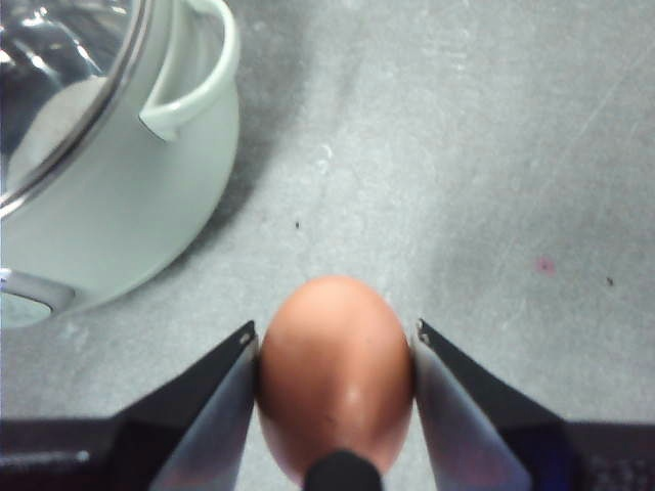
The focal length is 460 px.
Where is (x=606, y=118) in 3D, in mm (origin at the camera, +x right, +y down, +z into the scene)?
(176, -82, 302)

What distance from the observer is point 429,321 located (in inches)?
11.15

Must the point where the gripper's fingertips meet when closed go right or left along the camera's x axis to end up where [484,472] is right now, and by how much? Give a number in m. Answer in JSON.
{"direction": "right", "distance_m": 0.027}

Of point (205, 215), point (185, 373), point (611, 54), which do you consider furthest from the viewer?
point (611, 54)

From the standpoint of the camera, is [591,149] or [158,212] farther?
[591,149]

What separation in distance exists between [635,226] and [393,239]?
145 millimetres

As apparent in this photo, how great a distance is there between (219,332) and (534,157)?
0.235 m

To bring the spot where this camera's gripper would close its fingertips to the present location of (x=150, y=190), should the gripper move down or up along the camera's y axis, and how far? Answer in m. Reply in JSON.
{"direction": "up", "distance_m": 0.053}

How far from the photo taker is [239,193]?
0.326 metres

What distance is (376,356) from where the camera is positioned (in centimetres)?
10.9

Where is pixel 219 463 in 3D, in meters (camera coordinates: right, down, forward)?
(-0.024, 0.045, 0.096)

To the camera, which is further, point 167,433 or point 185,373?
point 185,373

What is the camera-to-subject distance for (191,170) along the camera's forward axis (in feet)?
0.842

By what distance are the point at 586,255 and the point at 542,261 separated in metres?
0.026

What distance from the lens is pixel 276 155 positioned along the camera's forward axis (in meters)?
0.330

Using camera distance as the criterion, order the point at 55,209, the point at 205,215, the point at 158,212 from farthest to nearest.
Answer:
the point at 205,215 → the point at 158,212 → the point at 55,209

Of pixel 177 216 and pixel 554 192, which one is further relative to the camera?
pixel 554 192

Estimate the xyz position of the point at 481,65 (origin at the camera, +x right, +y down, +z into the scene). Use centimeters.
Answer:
(10.2, -12.5, 32.6)

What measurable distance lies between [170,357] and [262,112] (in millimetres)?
184

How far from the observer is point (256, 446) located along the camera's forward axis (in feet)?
0.909

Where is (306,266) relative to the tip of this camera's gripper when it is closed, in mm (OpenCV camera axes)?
(-19, -11, 171)

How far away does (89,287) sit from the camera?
259mm

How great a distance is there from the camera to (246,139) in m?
0.337

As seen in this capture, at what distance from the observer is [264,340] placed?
122 millimetres

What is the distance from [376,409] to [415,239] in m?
0.204

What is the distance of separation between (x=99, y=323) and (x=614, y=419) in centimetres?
32.2

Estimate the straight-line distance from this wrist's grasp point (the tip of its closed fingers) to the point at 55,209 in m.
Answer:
0.145
